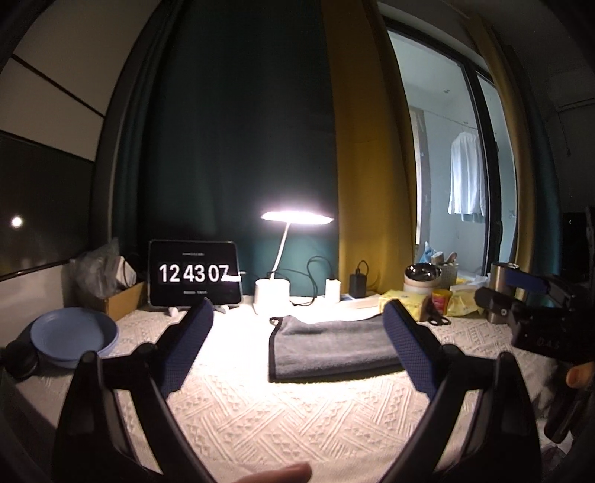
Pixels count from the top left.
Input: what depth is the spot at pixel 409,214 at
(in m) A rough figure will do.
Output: 0.67 m or so.
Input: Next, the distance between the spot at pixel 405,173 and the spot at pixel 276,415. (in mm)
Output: Approximately 715 mm.
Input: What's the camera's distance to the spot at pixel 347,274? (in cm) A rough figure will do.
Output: 70 cm or so.
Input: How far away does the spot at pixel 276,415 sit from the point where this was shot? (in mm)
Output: Depth: 218 mm.
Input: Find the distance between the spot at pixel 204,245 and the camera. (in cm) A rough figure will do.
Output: I'd say 59 cm.
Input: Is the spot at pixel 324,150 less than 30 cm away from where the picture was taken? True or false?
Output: false
